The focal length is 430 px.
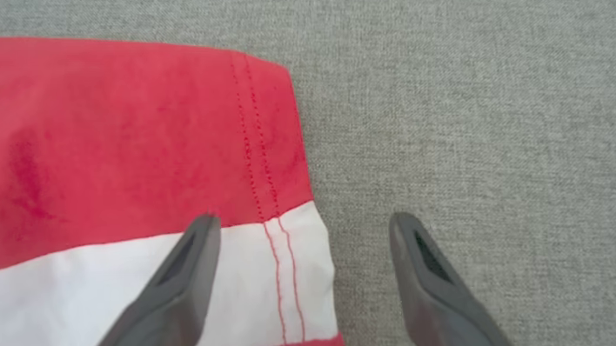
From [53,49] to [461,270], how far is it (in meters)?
0.145

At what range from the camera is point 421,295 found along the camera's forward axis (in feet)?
0.275

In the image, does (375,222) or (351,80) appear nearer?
(375,222)

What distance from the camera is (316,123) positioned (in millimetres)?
145

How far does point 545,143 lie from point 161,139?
12.0 centimetres

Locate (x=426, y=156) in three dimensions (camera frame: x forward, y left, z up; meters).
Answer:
(0.138, -0.038, 0.005)

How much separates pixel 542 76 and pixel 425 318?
106mm

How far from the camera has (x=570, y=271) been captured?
4.75 inches

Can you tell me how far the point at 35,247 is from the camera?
0.372 ft

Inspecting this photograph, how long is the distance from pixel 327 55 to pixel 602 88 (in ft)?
0.308

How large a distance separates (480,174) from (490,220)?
0.050ft

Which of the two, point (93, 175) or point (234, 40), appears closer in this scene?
point (93, 175)

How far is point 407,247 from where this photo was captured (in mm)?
94

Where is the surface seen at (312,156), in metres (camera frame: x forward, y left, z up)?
(0.140, -0.002, 0.005)

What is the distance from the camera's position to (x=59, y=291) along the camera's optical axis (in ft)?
0.372

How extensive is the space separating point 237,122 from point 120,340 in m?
0.078

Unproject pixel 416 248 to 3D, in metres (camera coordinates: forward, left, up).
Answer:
(0.094, -0.024, -0.017)

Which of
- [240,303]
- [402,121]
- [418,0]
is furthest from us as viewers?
[418,0]

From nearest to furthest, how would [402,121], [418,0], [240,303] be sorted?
[240,303], [402,121], [418,0]

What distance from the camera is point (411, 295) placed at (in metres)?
0.087

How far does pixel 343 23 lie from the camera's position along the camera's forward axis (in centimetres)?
16.2

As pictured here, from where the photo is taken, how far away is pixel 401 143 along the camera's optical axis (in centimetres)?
14.0

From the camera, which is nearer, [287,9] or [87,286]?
[87,286]
